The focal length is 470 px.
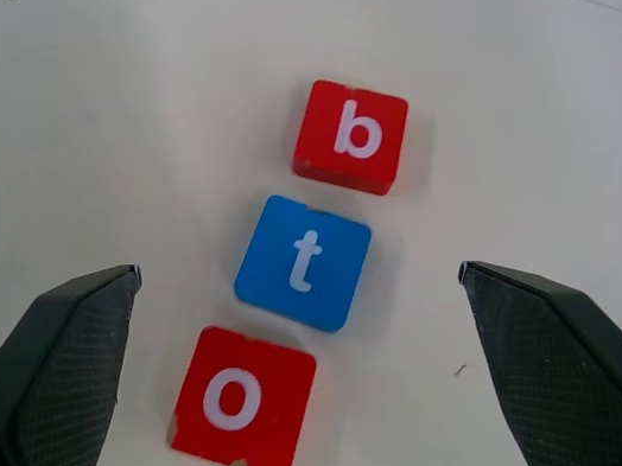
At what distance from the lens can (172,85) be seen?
0.168 meters

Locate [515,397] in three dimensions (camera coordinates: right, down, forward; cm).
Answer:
(3.6, 2.9, 8.3)

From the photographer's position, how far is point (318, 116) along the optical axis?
15.4cm

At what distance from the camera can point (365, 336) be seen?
0.139 m

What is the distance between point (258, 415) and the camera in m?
0.117

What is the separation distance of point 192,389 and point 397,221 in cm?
8.1

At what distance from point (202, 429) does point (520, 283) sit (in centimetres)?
8.1

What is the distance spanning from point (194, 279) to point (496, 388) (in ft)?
0.294

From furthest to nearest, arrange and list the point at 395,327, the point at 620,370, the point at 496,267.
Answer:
the point at 395,327 → the point at 496,267 → the point at 620,370

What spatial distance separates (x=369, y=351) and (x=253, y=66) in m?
0.108

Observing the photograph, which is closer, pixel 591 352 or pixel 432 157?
pixel 591 352

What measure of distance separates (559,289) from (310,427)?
3.07 inches

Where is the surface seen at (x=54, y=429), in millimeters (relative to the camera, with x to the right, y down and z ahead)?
(-36, 27, 62)

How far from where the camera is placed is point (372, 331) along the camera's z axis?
140 millimetres

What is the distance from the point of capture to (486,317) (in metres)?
0.098

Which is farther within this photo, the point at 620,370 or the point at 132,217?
the point at 132,217

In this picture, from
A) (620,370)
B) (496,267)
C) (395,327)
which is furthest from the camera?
(395,327)

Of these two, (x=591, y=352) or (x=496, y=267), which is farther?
(x=496, y=267)

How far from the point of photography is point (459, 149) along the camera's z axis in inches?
6.48

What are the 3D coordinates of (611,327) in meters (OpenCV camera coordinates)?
(0.045, 0.014, 0.072)

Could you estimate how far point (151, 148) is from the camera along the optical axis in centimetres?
15.9

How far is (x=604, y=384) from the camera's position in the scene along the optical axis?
6.4 cm

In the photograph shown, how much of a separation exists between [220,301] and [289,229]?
3.1 centimetres
